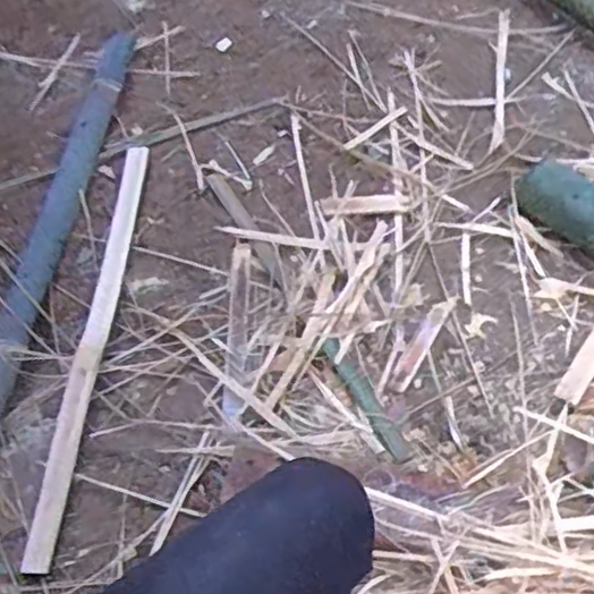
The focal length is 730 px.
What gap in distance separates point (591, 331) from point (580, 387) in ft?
0.312

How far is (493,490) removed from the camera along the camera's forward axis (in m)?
0.808

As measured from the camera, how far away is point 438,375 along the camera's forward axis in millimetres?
926

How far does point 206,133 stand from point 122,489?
57.1 cm

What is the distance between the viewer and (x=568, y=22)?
133.6 cm

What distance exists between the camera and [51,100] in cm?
117.9

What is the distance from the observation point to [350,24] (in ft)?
4.298

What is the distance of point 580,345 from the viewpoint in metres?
0.955

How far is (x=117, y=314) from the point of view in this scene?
0.960m

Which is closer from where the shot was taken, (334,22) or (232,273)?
(232,273)

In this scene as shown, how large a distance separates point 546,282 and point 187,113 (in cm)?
61.3

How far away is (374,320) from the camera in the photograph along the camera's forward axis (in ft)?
3.137

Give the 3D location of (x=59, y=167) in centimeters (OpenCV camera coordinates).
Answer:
(-34.9, -18.9, 109.7)

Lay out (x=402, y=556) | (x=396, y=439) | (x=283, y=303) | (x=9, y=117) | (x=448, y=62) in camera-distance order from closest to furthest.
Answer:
(x=402, y=556)
(x=396, y=439)
(x=283, y=303)
(x=9, y=117)
(x=448, y=62)

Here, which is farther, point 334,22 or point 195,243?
point 334,22

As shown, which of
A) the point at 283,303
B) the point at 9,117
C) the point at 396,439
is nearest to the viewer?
the point at 396,439

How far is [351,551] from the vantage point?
623mm

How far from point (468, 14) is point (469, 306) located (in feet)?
2.116

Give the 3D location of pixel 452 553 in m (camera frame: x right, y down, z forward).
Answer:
(0.170, 0.279, 0.765)

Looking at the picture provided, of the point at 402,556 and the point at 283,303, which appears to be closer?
the point at 402,556

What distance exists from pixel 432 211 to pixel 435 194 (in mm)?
36

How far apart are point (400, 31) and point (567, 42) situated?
11.49 inches

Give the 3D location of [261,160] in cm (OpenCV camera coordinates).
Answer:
(-5.3, -20.0, 110.2)
